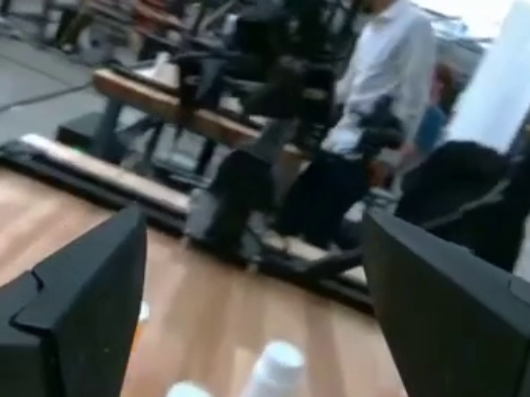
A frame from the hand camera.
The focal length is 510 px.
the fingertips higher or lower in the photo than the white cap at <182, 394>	Higher
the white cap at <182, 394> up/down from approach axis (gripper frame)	Down by 0.244 m
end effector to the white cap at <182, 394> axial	0.193 m
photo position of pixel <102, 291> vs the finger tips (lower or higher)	Lower
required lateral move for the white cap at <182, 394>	Left
